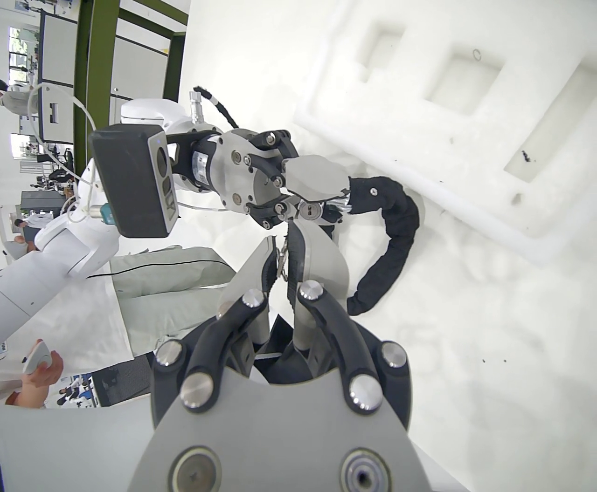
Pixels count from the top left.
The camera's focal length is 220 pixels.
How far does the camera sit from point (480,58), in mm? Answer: 173 mm.
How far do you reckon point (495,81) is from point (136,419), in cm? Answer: 60.3 cm.
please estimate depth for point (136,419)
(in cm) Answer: 32.7 cm.
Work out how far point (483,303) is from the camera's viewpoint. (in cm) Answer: 22.7 cm.
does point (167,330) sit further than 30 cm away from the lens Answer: Yes.
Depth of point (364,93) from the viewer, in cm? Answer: 23.9 cm.
